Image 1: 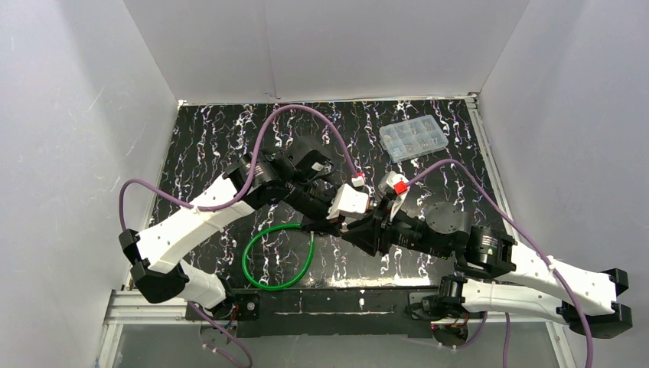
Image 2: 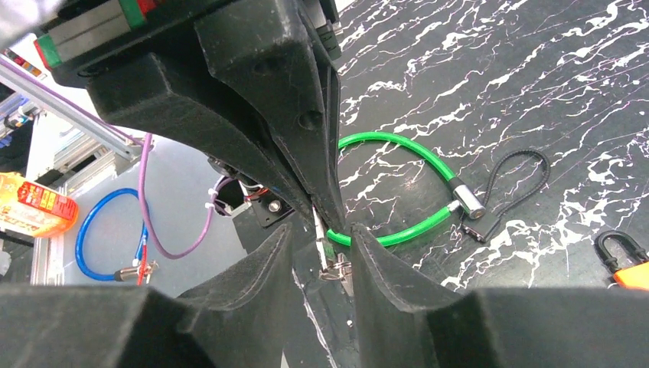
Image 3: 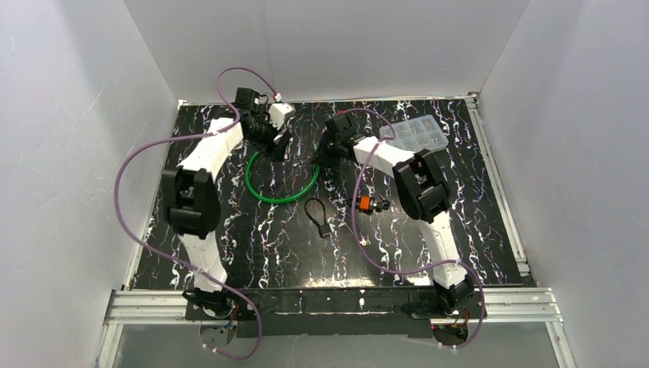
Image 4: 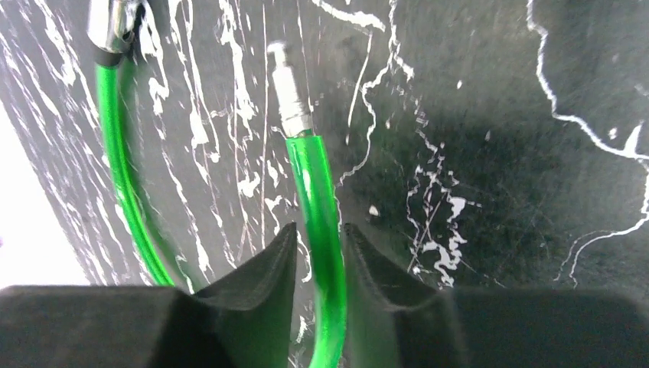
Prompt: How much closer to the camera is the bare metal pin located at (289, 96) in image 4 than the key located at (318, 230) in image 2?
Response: 24 millimetres

